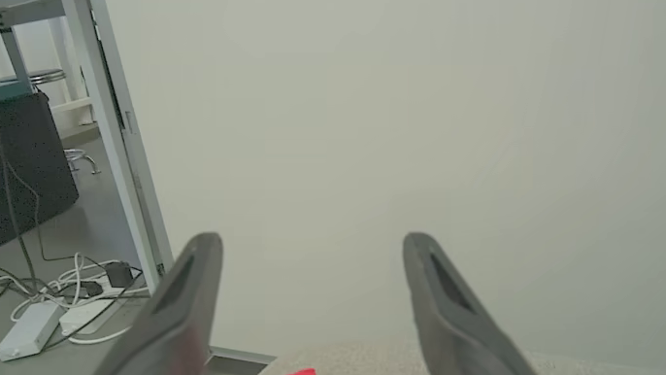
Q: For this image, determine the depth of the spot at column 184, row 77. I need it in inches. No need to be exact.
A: 26 inches
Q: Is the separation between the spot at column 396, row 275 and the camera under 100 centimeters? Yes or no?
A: yes
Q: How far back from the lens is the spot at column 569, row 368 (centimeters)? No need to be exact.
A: 33 centimeters
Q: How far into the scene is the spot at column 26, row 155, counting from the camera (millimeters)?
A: 1603 millimeters
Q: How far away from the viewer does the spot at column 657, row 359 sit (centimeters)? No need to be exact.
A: 57 centimeters
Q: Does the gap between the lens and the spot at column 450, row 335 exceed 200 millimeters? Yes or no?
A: no
